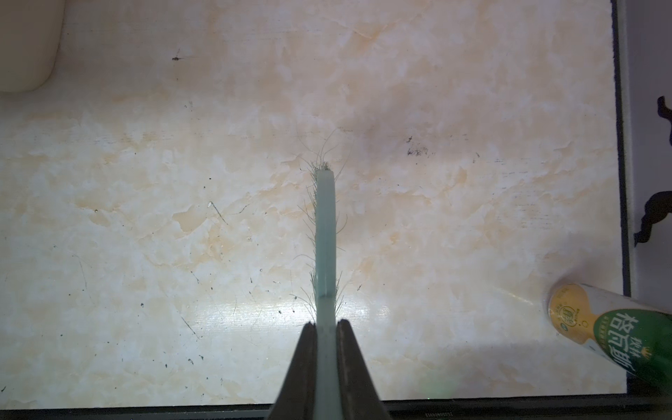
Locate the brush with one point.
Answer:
(326, 236)

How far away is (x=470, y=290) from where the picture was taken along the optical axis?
0.296m

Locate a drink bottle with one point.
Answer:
(611, 327)

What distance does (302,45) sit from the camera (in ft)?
0.991

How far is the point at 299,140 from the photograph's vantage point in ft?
0.984

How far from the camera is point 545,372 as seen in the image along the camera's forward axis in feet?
0.968

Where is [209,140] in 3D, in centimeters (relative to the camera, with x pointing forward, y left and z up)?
(30.0, 14.8, 7.1)

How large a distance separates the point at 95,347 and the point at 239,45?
1.316 feet

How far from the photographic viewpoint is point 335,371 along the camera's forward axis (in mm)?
75

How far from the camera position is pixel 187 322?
0.296m

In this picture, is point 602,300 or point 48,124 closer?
point 602,300

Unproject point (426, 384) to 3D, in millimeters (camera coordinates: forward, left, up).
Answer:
(295, -126, -217)

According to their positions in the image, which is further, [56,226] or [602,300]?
[56,226]

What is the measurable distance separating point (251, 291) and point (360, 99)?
0.266 metres

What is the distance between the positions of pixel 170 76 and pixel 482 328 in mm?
495

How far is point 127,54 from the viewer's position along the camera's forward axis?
30.1 cm

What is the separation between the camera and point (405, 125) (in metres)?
0.300

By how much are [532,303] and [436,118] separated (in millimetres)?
250
